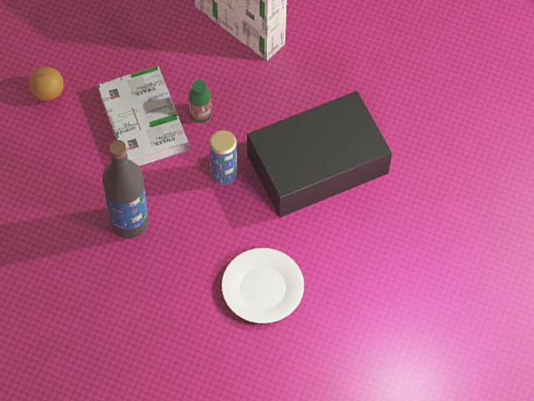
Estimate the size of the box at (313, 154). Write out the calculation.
Physical size ≈ 25.4 cm
Edges: (259, 177), (378, 129)
Size in pixels = √((378 − 259)² + (177 − 129)²) = 128 px
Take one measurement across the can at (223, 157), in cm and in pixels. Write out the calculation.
Physical size ≈ 5.2 cm
Edges: (209, 157), (236, 157)
Size in pixels = 236 − 209 = 27 px
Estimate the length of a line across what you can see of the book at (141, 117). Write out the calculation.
Physical size ≈ 13.2 cm
Edges: (113, 128), (173, 105)
Size in pixels = √((173 − 113)² + (128 − 105)²) = 64 px
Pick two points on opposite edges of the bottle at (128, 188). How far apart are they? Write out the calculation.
Physical size ≈ 7.3 cm
Edges: (105, 192), (143, 186)
Size in pixels = √((143 − 105)² + (192 − 186)²) = 38 px
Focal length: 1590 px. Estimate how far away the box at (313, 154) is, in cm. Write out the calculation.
Depth = focal length × physical size / size in pixels = 1590 × 25.4 / 128 = 315.5 cm
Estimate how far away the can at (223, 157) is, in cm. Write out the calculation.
Depth = focal length × physical size / size in pixels = 1590 × 5.2 / 27 = 306.2 cm
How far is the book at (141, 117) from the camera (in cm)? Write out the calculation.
Depth = focal length × physical size / size in pixels = 1590 × 13.2 / 64 = 327.9 cm
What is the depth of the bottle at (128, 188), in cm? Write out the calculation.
Depth = focal length × physical size / size in pixels = 1590 × 7.3 / 38 = 305.4 cm
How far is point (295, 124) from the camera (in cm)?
315.3
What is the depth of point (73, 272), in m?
3.10
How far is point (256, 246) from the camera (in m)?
3.13
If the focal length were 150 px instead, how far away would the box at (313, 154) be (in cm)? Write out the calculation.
Depth = focal length × physical size / size in pixels = 150 × 25.4 / 128 = 29.8 cm
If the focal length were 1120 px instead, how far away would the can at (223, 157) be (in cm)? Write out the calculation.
Depth = focal length × physical size / size in pixels = 1120 × 5.2 / 27 = 215.7 cm
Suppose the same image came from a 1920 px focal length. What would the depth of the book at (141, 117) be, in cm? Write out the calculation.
Depth = focal length × physical size / size in pixels = 1920 × 13.2 / 64 = 396.0 cm
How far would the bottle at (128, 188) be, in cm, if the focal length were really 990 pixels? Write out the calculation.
Depth = focal length × physical size / size in pixels = 990 × 7.3 / 38 = 190.2 cm
